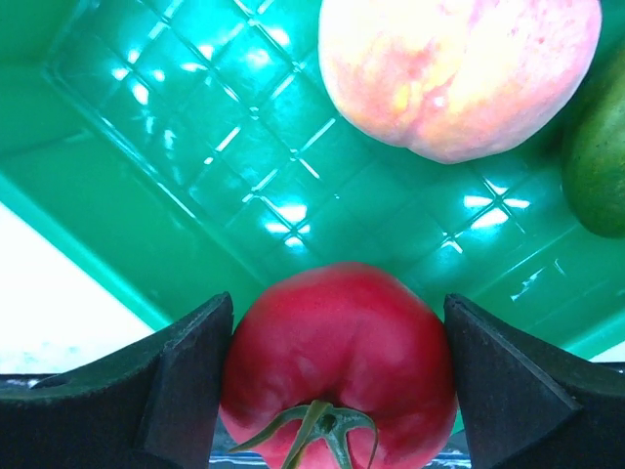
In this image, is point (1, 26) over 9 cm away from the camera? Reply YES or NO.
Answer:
YES
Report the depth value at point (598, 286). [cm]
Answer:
14.8 cm
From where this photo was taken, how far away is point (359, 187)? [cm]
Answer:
19.4 cm
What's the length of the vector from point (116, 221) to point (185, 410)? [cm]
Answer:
10.3 cm
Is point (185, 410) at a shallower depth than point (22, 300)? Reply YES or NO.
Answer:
YES
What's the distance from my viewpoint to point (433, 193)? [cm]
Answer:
18.8 cm
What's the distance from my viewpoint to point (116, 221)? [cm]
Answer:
18.4 cm
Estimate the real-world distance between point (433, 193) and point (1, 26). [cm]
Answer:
18.2 cm
